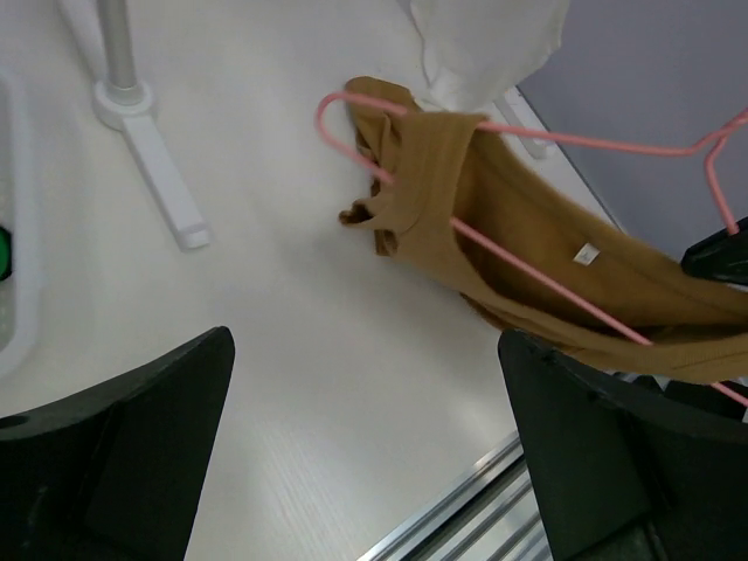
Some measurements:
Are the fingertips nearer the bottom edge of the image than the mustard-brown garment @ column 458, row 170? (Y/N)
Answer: Y.
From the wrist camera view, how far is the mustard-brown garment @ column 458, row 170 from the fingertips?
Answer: About 0.165 meters.
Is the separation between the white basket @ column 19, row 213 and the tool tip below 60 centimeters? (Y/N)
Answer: Y.
